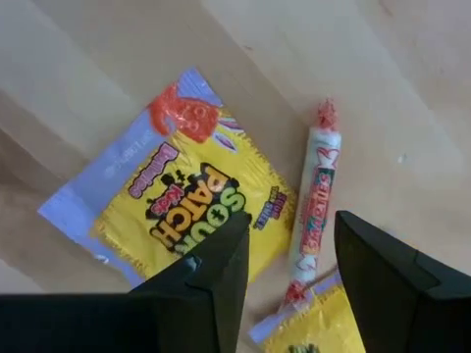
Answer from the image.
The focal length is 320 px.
The gripper tips — how far from the pinkish roll at (315, 200)? In cm, please. Answer in JSON.
=> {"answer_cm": 2.4}
